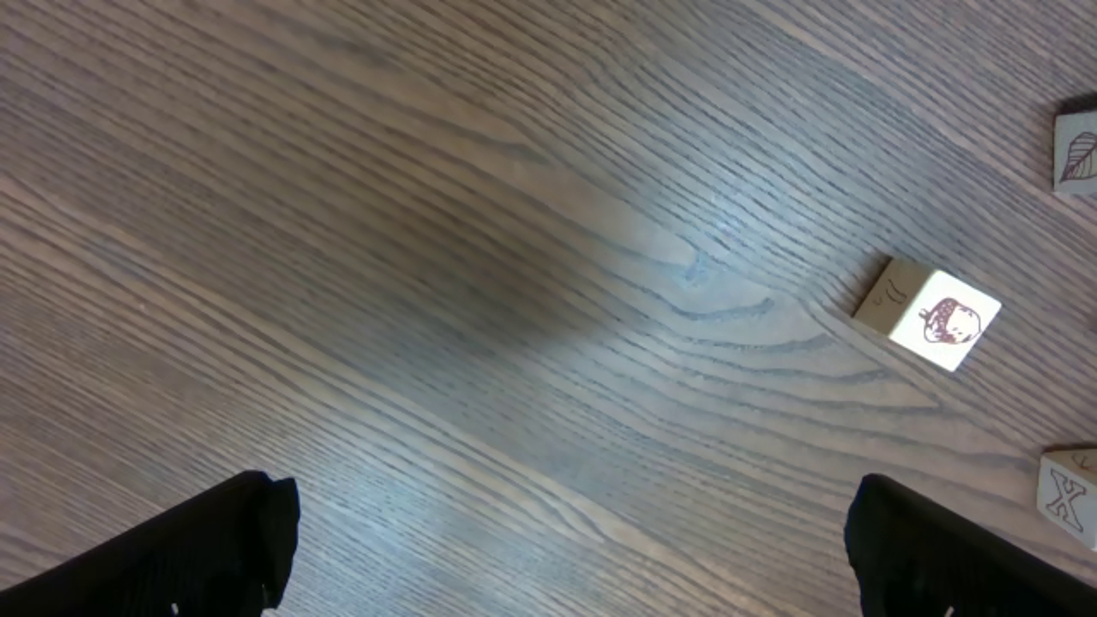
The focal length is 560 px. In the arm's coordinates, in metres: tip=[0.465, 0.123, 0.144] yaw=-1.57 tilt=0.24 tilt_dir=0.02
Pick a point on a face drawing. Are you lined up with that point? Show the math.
Face drawing: pixel (953, 326)
Going straight down, the gripper lands at: (550, 315)
Error right in the image ≈ 0.151 m
Error up in the image ≈ 0.006 m
Image right, in the arm's axes = (cos(yaw), sin(yaw)) = (cos(-1.57), sin(-1.57)) = (0.001, -1.000)
Image up, in the arm's axes = (-sin(yaw), cos(yaw)) = (1.000, 0.001)
Move = error right * image right + error up * image up = 0.151 * (0.001, -1.000) + 0.006 * (1.000, 0.001) = (0.006, -0.151) m
Target = tip + move = (0.465, 0.123) + (0.006, -0.151) = (0.471, -0.028) m
Distance to move = sqrt(0.006^2 + (-0.151)^2) = 0.151 m
Lined up (within 0.02 m)? 0.151 >= 0.02, so no
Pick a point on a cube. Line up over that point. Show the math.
Cube: pixel (923, 307)
Going straight down, the gripper lands at: (550, 315)
Error right in the image ≈ 0.139 m
Error up in the image ≈ 0.013 m
Image right, in the arm's axes = (cos(yaw), sin(yaw)) = (cos(-1.57), sin(-1.57)) = (0.001, -1.000)
Image up, in the arm's axes = (-sin(yaw), cos(yaw)) = (1.000, 0.001)
Move = error right * image right + error up * image up = 0.139 * (0.001, -1.000) + 0.013 * (1.000, 0.001) = (0.013, -0.139) m
Target = tip + move = (0.465, 0.123) + (0.013, -0.139) = (0.478, -0.016) m
Distance to move = sqrt(0.013^2 + (-0.139)^2) = 0.140 m
Lined up before the move (within 0.02 m)? 0.140 >= 0.02, so no
